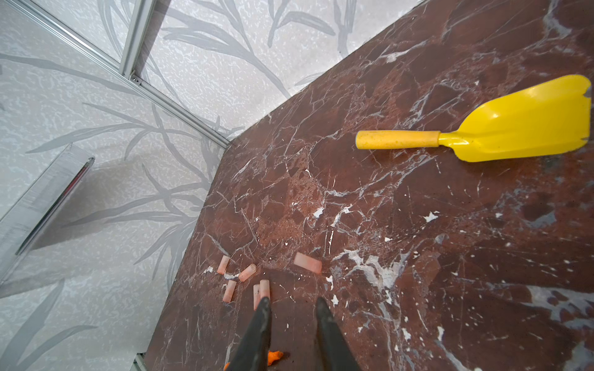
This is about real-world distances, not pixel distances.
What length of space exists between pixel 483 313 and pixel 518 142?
0.14 m

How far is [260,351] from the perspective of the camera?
0.214 ft

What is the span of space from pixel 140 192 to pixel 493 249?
84.4 centimetres

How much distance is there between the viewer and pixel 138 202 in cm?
68.5

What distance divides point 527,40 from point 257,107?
0.64 metres

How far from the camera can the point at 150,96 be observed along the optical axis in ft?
2.46

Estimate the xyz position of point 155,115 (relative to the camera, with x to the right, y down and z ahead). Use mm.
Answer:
(-492, -246, 766)

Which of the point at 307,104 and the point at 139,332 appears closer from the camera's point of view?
the point at 307,104

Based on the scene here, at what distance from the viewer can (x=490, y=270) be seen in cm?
17.5

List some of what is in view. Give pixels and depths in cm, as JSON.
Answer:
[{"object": "pen caps", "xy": [247, 273], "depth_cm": 38.9}]

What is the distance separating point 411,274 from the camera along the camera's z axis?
213 millimetres

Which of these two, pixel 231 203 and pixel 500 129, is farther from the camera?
pixel 231 203

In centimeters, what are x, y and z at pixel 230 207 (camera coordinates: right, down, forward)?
(-16.7, 5.4, 59.3)

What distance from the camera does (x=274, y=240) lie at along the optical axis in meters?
0.39

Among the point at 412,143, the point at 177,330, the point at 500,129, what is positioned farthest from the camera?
the point at 177,330

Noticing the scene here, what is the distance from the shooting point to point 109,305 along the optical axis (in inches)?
23.32

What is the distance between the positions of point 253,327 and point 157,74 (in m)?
0.86

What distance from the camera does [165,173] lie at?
0.76m
